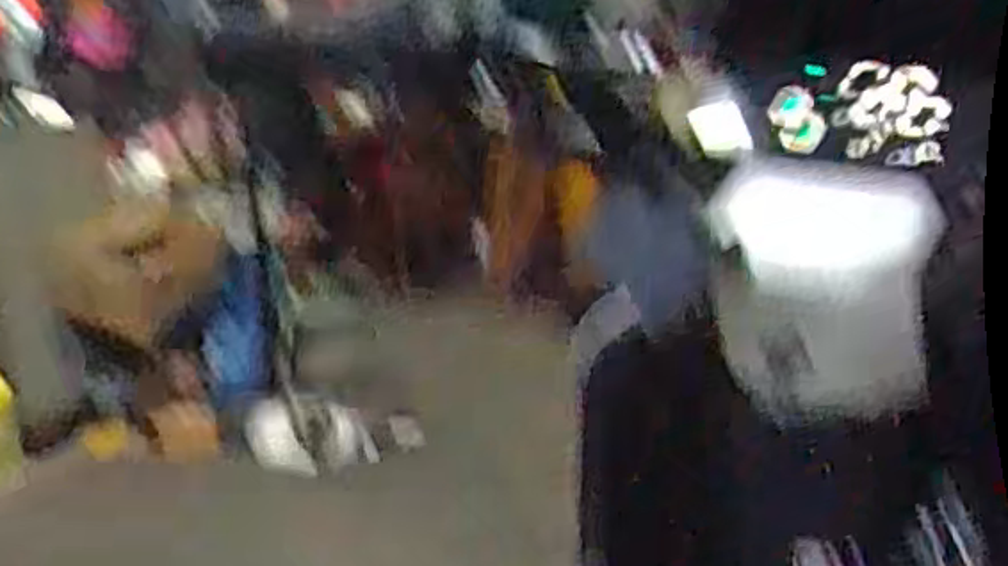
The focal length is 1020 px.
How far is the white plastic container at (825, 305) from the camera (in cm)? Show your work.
Endpoints: (811, 160), (811, 423)
Real size ≈ 12.9 cm
Size in pixels = 423 - 160 = 263 px
Depth = focal length × real size / size in pixels = 1020 × 12.9 / 263 = 50.0 cm
